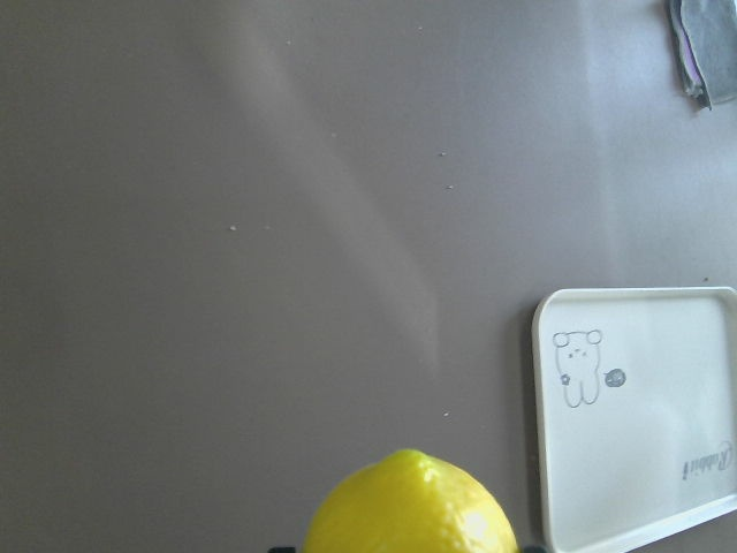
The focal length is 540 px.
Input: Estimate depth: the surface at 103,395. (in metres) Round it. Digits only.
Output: 0.29
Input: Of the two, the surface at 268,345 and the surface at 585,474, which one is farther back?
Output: surface at 585,474
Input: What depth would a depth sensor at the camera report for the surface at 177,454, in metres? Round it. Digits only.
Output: 0.30
